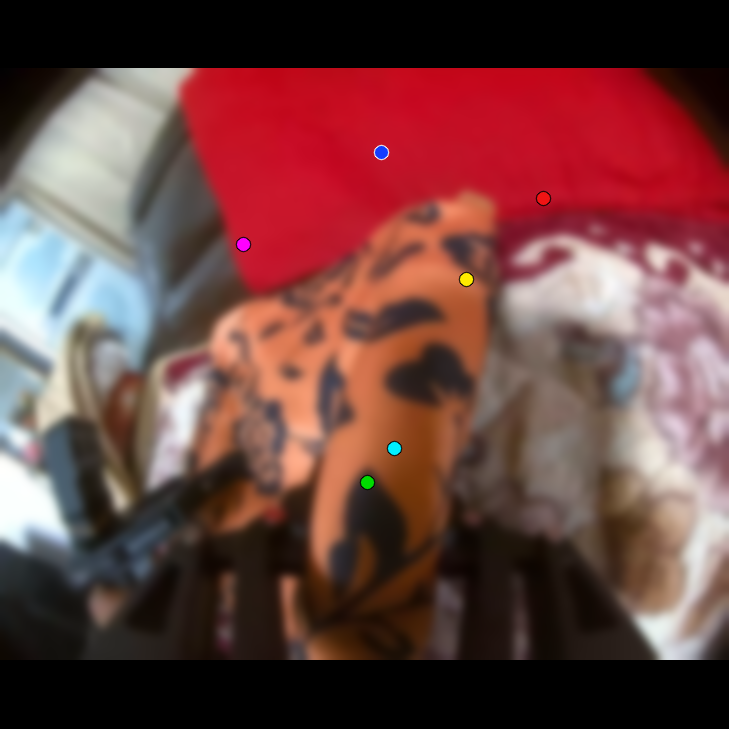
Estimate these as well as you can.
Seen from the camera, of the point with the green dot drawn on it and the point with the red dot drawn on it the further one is the point with the red dot drawn on it.
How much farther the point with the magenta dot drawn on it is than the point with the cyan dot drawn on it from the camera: 243 millimetres.
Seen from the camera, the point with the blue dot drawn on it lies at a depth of 192 millimetres.
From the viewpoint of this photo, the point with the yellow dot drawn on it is 95 millimetres away.
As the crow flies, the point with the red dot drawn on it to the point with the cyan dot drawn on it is 255 millimetres.
